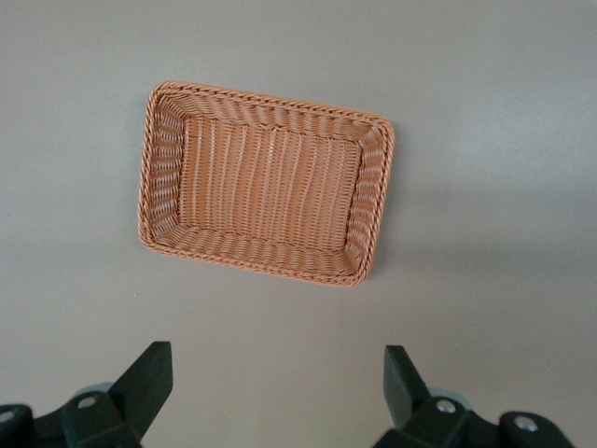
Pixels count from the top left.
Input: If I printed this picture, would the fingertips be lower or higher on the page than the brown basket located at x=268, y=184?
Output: lower
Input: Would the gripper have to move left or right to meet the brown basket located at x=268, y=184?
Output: left
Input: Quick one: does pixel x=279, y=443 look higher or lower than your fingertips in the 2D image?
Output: lower
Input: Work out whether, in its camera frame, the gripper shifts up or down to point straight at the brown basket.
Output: up
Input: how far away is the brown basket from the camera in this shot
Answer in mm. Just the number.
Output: 564
